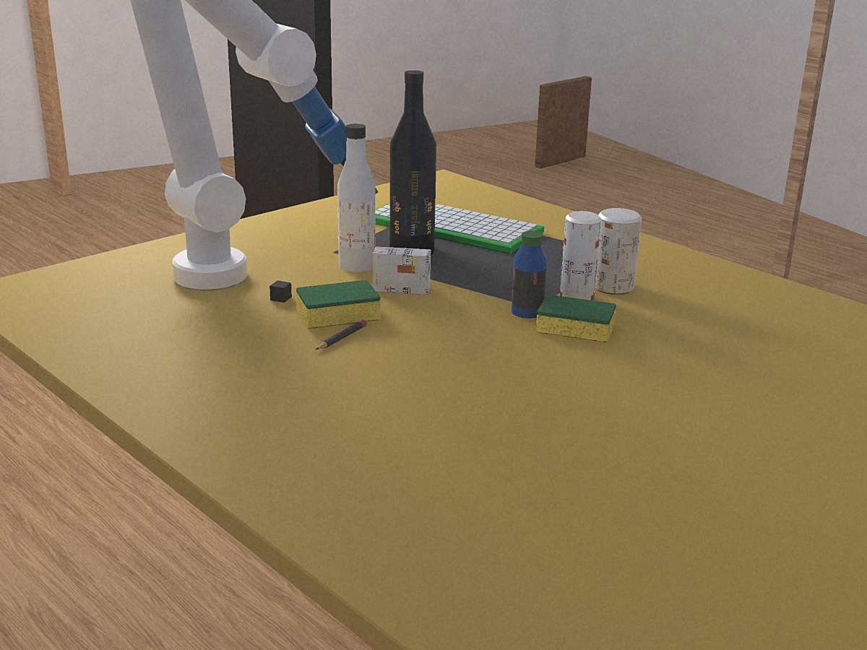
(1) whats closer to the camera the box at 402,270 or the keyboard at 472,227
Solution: The box
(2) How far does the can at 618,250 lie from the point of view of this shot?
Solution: Approximately 1.64 m
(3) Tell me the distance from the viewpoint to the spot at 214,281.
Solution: Approximately 1.65 m
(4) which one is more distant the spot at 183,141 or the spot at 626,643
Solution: The spot at 183,141
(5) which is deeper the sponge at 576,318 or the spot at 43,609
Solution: The spot at 43,609
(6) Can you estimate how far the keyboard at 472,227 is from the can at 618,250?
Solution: Approximately 0.34 m
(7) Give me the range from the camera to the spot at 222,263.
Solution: Approximately 1.66 m
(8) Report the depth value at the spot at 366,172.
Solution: Approximately 1.69 m
